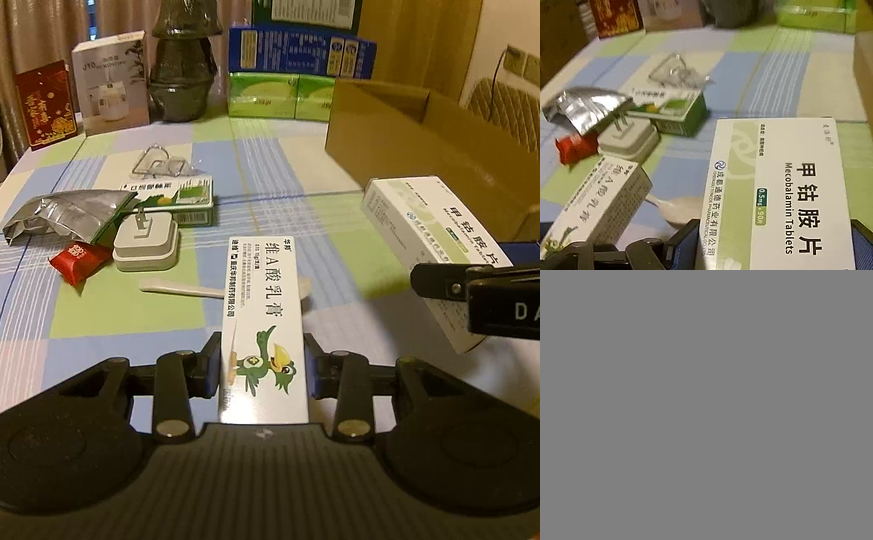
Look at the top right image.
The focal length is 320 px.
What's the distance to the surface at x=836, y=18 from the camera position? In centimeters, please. 52.5 cm
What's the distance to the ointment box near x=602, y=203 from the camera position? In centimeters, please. 21.0 cm
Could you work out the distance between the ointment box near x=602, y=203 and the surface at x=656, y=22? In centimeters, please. 54.2 cm
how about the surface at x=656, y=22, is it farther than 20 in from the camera yes
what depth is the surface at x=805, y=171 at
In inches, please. 5.7 in
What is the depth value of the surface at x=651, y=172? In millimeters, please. 363 mm
